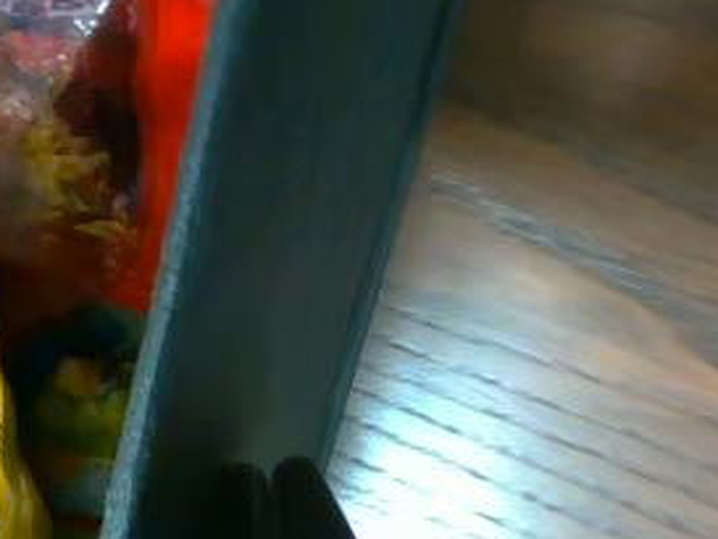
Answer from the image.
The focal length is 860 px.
Is the spot at pixel (x=527, y=437) more distant from the camera than 31 cm?
a) Yes
b) No
Answer:
b)
30 cm: is the spot at pixel (x=167, y=32) farther than that from the camera?
a) No
b) Yes
Answer:
a)
Tell me the distance from the viewpoint to the spot at pixel (x=498, y=95).
a) 21.2 cm
b) 13.3 cm
c) 8.3 cm
Answer:
b)
Please determine how far apart the spot at pixel (x=393, y=487) and the spot at pixel (x=498, y=95) are.
a) 7.1 cm
b) 12.1 cm
c) 35.9 cm
d) 20.9 cm
Answer:
a)
What's the range from the camera to the spot at pixel (x=366, y=485)?
a) 8.8 cm
b) 15.6 cm
c) 4.9 cm
d) 2.8 cm
Answer:
b)
What is the depth value of the spot at pixel (x=585, y=59)?
a) 12.9 cm
b) 6.1 cm
Answer:
a)
